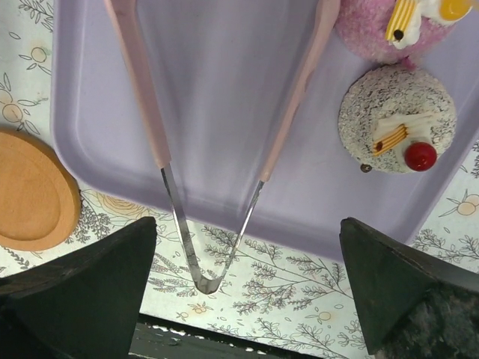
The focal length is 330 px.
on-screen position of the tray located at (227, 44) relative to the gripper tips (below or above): Above
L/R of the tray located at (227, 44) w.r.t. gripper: Left
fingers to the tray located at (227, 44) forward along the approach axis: 8 centimeters
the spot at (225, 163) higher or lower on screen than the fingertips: Higher
